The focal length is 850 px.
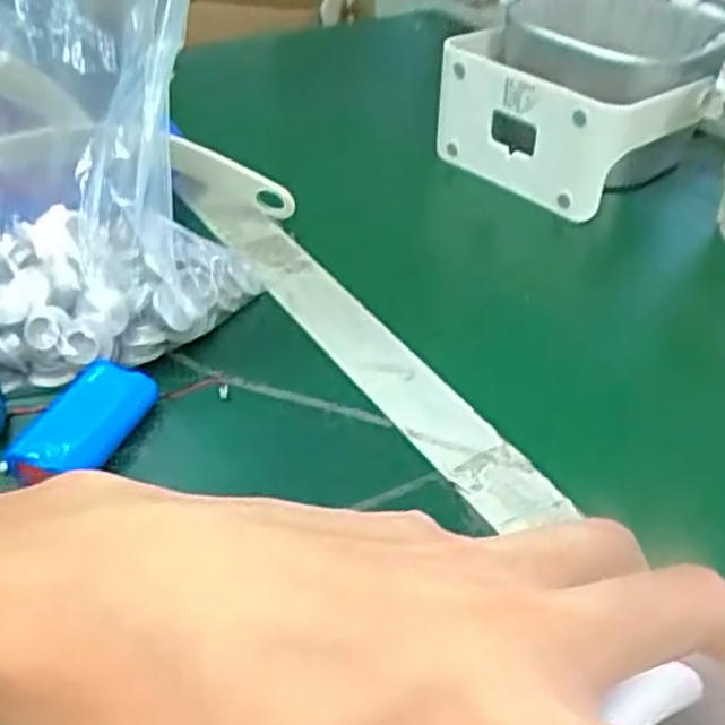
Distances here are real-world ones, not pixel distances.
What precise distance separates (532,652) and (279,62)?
81.7 centimetres

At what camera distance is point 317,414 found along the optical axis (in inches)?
16.20

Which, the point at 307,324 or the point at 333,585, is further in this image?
the point at 307,324

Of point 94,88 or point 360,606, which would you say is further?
point 94,88

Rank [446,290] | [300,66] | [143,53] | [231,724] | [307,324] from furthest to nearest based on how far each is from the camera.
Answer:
[300,66] > [446,290] > [307,324] > [143,53] > [231,724]

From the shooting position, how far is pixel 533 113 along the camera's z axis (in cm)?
56.5

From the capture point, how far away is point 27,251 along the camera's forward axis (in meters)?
0.430

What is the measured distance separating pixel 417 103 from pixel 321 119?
117 millimetres

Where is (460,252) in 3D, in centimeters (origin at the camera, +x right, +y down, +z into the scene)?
(7.8, -8.7, 67.4)

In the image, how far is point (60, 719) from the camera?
13.9 cm

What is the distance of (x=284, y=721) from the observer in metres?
0.140

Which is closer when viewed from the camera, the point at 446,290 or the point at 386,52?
the point at 446,290

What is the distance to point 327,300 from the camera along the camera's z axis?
0.485 meters

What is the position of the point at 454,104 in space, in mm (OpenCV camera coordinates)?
(65, -183, 604)

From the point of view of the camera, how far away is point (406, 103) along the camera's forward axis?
1006 millimetres

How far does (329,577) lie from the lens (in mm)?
160

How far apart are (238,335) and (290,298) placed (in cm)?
4.3

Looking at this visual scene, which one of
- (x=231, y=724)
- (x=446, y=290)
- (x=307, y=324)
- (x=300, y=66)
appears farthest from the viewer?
(x=300, y=66)

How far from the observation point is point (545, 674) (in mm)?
149

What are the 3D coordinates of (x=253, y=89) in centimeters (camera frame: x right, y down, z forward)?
(-11.5, -28.8, 89.8)

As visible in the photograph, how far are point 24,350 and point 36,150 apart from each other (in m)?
0.147

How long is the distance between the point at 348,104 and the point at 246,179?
1.623 ft

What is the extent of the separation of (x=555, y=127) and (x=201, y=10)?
123.6 cm
